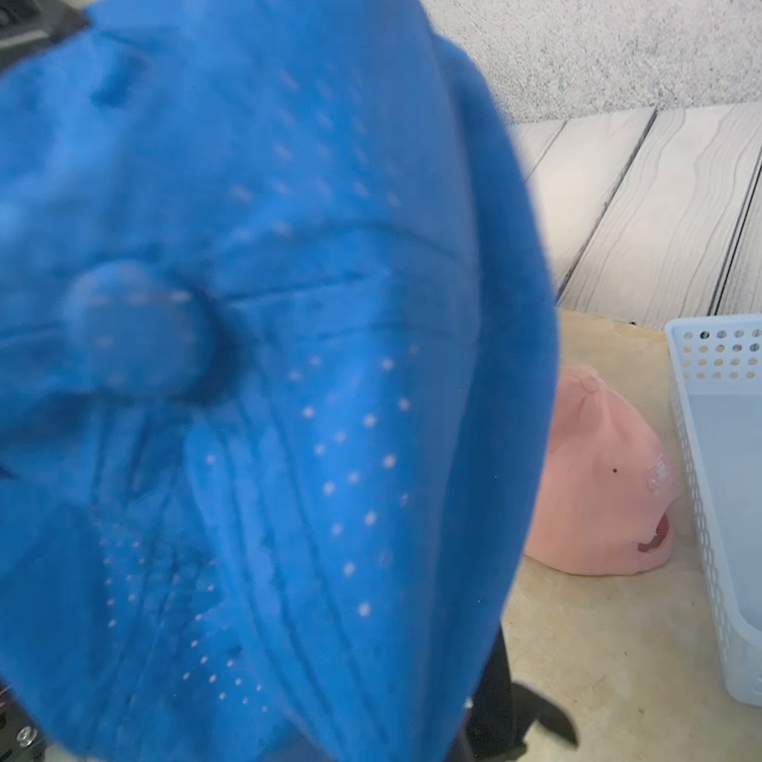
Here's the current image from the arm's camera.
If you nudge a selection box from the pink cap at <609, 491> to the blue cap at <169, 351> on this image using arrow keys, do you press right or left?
left

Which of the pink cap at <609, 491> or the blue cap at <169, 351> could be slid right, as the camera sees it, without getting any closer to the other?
the pink cap

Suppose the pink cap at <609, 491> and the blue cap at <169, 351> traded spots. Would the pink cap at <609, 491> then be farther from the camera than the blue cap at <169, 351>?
no

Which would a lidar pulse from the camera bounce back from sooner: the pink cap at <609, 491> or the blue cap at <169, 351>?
the blue cap

